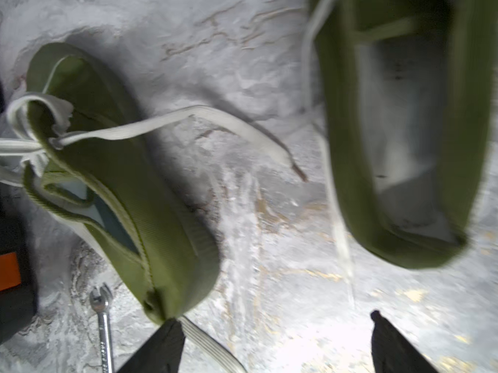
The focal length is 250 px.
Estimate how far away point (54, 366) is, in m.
0.295
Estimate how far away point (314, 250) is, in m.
0.201
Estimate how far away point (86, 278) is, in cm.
27.5
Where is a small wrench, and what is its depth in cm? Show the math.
Location: (100, 294)
Endpoints: (100, 286), (102, 369)
Size in the image = √((102 − 100)² + (369 − 286)²) = 83 px
True size ≈ 8.6 cm
Distance = focal length × true size / size in the image = 250 × 8.6 / 83 = 25.9 cm
